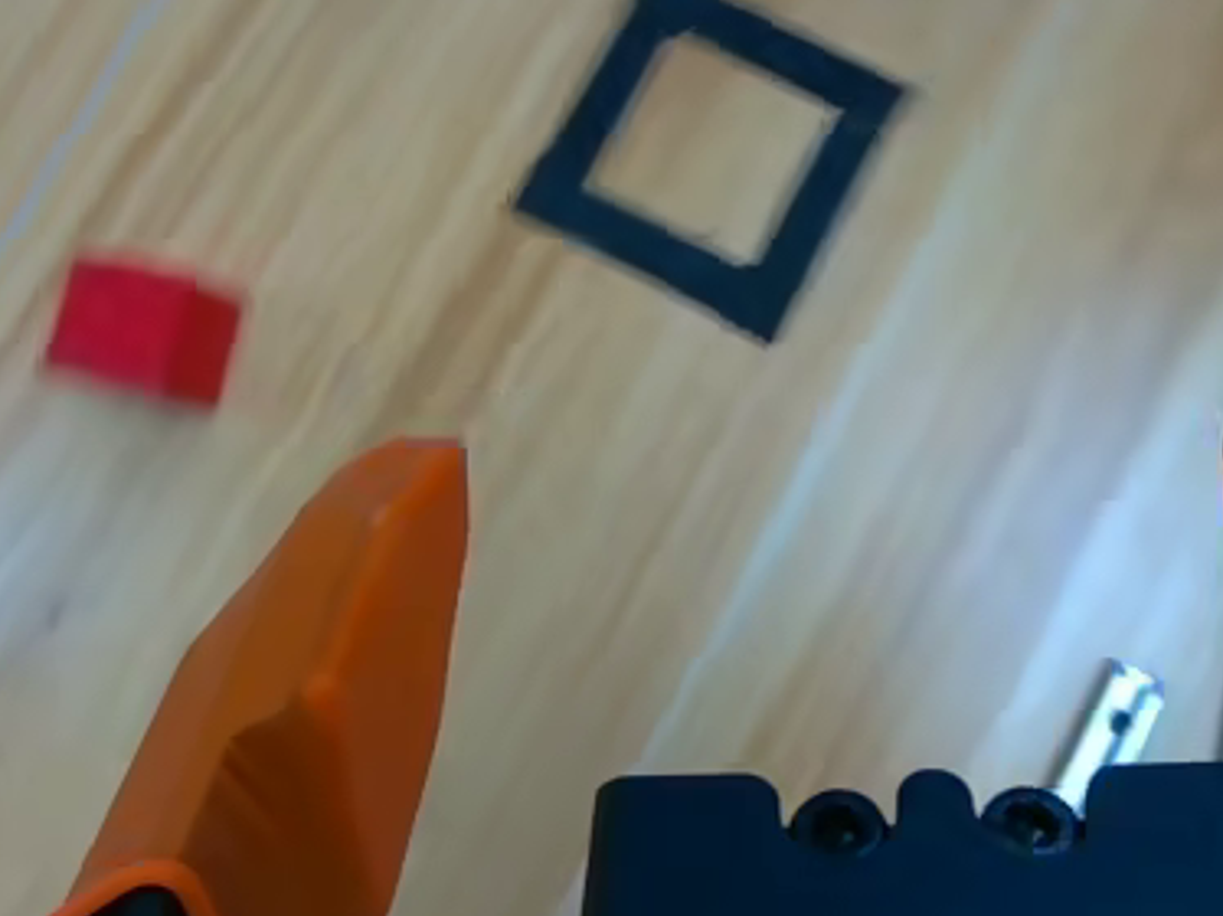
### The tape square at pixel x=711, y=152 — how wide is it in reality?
99 mm

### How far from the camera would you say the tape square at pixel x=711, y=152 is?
437 mm

